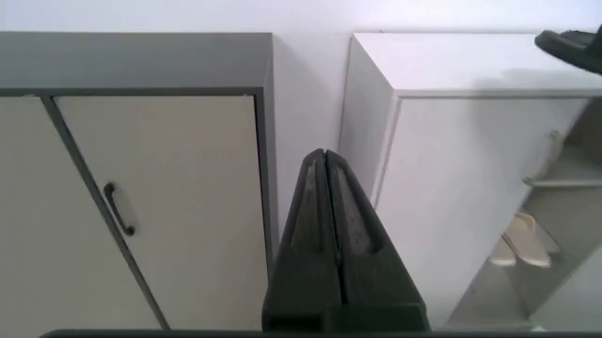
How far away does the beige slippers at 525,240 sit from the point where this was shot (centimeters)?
About 69.8 centimeters.
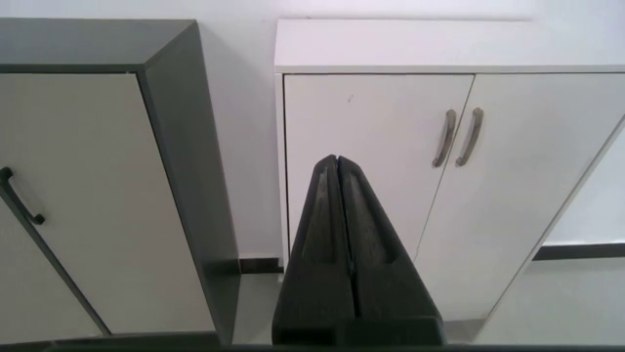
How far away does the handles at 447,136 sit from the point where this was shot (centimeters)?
About 45.6 centimeters.
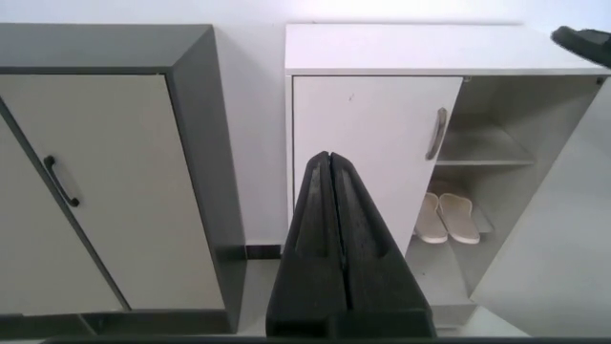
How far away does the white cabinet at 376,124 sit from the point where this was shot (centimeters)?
About 48.4 centimeters.
